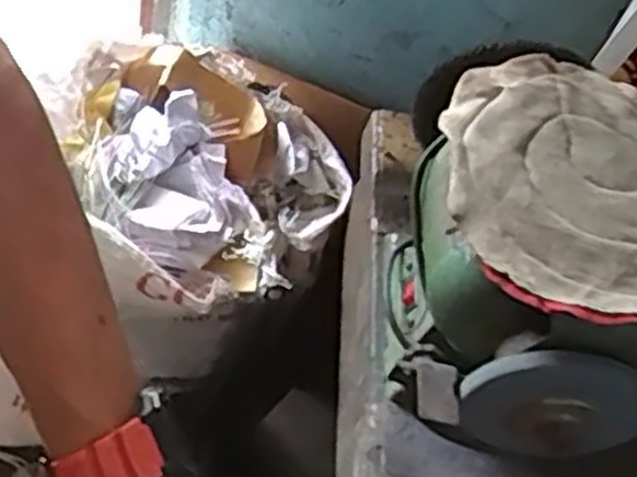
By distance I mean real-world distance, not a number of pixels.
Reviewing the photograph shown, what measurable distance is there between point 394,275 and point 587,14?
1.077 feet

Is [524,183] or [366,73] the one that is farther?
[366,73]

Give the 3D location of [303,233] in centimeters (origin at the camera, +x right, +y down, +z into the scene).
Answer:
(-1.8, -0.6, 93.4)

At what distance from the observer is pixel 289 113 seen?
101.2 centimetres

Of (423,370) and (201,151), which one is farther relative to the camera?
(201,151)

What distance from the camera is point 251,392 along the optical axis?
55.62 inches

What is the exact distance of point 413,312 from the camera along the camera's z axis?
2.320ft

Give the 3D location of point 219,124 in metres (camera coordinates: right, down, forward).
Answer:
(-0.112, -0.129, 0.956)

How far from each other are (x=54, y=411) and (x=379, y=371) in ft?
1.319

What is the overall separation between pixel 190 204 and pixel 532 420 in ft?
1.431

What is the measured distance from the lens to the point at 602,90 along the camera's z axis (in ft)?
2.052

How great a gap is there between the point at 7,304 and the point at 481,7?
697 mm

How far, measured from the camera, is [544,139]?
574 millimetres

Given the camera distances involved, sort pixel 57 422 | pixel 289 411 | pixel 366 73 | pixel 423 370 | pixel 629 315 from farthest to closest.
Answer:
pixel 289 411, pixel 366 73, pixel 423 370, pixel 629 315, pixel 57 422

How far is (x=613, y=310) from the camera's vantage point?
519 mm

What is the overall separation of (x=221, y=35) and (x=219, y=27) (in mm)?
12

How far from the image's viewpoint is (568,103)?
59.5cm

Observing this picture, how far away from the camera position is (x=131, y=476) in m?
0.343

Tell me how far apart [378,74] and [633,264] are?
56.3cm

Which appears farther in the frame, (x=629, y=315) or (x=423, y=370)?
(x=423, y=370)

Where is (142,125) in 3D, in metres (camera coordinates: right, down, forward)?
(-0.192, -0.124, 0.916)

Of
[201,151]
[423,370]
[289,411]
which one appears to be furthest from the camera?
[289,411]

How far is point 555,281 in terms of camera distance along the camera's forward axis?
527 millimetres
